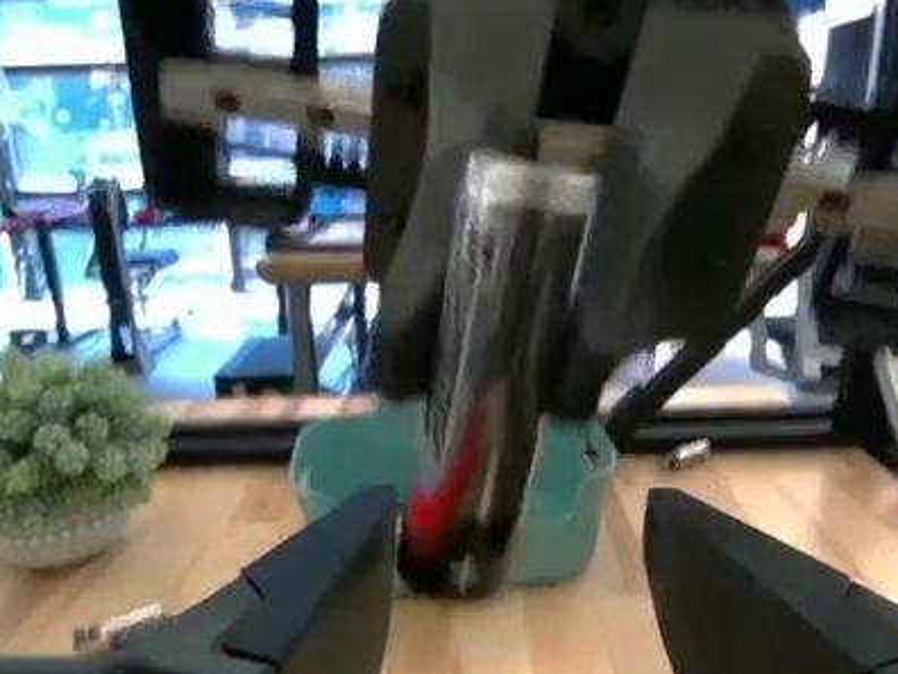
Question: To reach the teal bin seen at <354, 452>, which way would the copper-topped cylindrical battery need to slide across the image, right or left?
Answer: left

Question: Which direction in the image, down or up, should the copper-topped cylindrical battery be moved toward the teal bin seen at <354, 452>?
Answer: down

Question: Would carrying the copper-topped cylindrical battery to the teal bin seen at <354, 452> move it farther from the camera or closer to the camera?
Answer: farther

